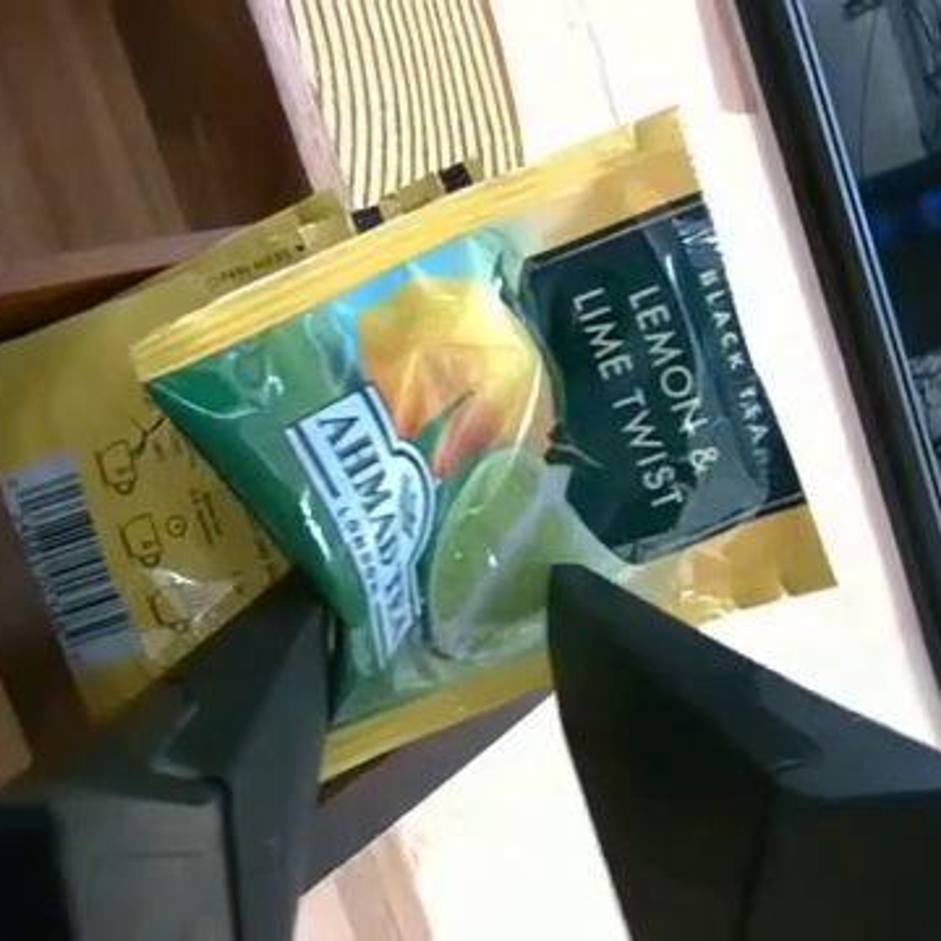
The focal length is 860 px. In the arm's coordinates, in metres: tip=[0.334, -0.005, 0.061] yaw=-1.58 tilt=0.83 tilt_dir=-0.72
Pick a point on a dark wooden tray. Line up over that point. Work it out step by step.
Dark wooden tray: pixel (43, 158)
Going straight down, the gripper lands at: (459, 612)
Offset right in the image ≈ -0.042 m
Offset up in the image ≈ 0.084 m
Image right, in the arm's axes = (cos(yaw), sin(yaw)) = (cos(-1.58), sin(-1.58)) = (-0.009, -1.000)
Image up, in the arm's axes = (-sin(yaw), cos(yaw)) = (1.000, -0.009)
Move = offset right × image right + offset up × image up = -0.042 × (-0.009, -1.000) + 0.084 × (1.000, -0.009) = (0.084, 0.041) m
Target = tip + move = (0.334, -0.005) + (0.084, 0.041) = (0.418, 0.036) m
Distance to move = √(0.084² + 0.041²) = 0.093 m
Lined up before the move (within 0.02 m)? 0.093 ≥ 0.02, so no
